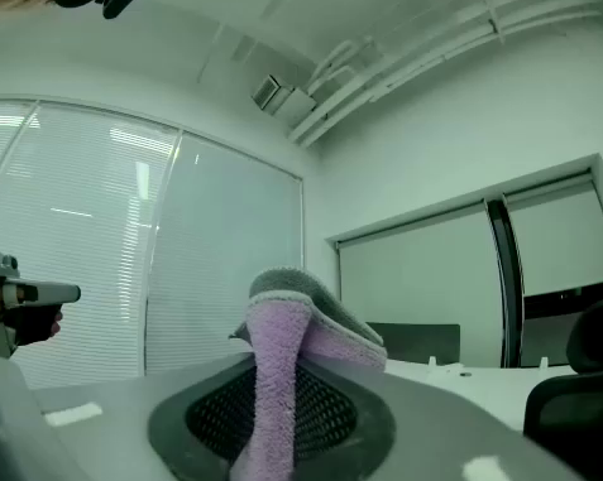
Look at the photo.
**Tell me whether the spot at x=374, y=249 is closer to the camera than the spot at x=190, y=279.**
No.

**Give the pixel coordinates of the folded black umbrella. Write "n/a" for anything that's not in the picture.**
n/a

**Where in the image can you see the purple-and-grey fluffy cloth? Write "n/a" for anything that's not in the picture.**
x=281, y=321

